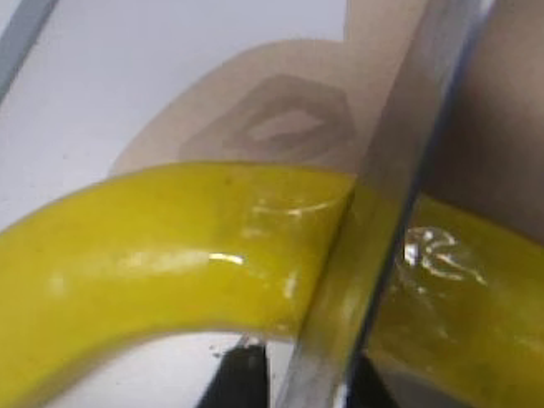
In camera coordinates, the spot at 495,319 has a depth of 14 centimeters.
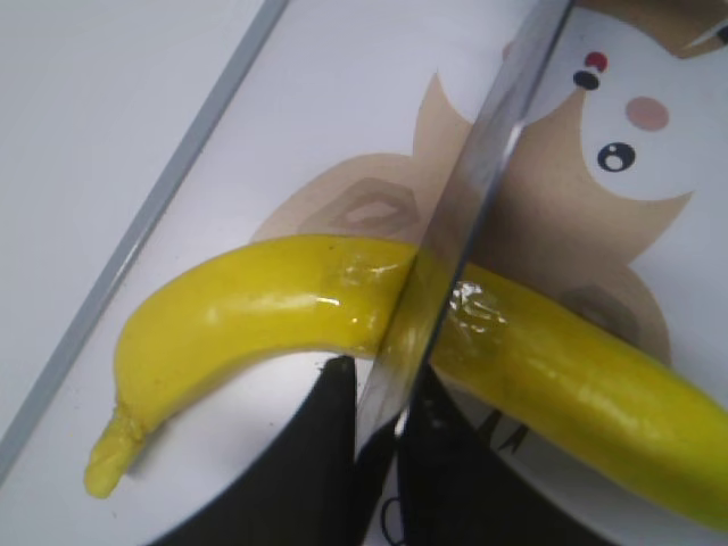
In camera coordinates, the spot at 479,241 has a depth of 17 centimeters.
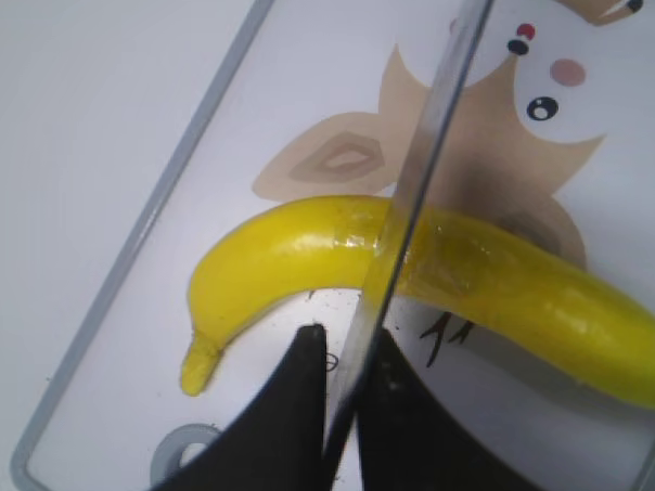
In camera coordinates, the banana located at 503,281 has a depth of 17 centimeters.
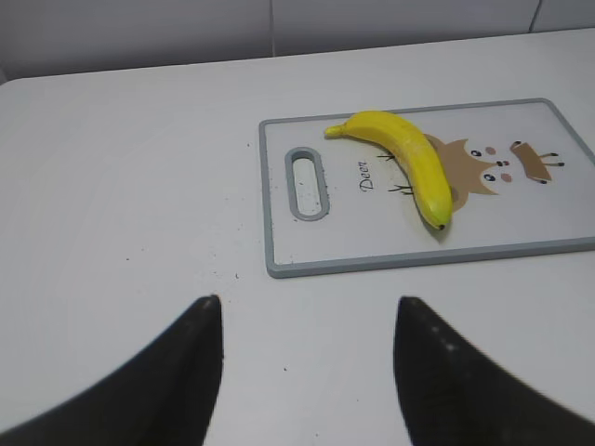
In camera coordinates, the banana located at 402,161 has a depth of 47 centimeters.
